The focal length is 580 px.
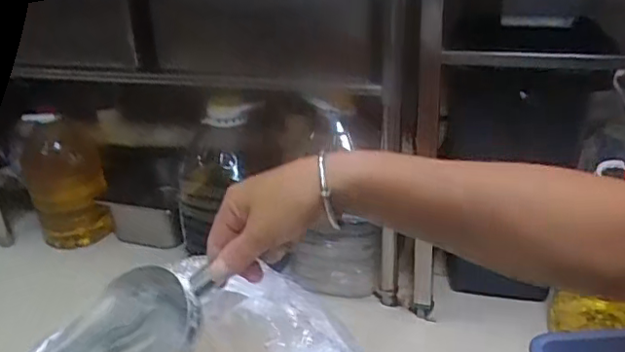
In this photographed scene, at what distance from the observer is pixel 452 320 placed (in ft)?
4.21

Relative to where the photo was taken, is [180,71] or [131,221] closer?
[180,71]

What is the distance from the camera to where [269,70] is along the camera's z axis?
129.0 centimetres

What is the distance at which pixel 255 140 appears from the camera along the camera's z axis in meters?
1.53

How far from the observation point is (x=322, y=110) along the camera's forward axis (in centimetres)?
133.4

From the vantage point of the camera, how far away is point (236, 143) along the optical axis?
1560 mm

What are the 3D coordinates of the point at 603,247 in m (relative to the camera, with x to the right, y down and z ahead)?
(0.181, 0.045, 0.363)

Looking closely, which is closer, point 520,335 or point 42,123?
point 520,335

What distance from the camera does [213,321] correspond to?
2.073 feet

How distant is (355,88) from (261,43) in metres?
0.23

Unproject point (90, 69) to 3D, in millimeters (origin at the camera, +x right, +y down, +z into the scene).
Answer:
(-513, -246, 1343)

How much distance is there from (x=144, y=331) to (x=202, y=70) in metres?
0.92

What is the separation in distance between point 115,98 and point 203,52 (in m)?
0.42

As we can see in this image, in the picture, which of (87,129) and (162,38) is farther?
(87,129)

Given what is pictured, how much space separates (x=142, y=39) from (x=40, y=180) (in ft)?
1.78

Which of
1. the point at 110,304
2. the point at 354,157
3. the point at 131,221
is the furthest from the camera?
the point at 131,221

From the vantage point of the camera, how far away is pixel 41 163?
150.6cm

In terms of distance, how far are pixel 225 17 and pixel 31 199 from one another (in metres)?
0.76

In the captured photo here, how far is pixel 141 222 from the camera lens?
155.9 cm

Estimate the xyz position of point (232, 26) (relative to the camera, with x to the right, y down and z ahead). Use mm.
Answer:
(-167, -310, 1210)

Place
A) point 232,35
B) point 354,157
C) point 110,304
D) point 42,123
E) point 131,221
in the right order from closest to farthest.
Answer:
1. point 354,157
2. point 110,304
3. point 232,35
4. point 42,123
5. point 131,221

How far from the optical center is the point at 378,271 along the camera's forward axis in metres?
1.31

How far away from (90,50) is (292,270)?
0.68 metres
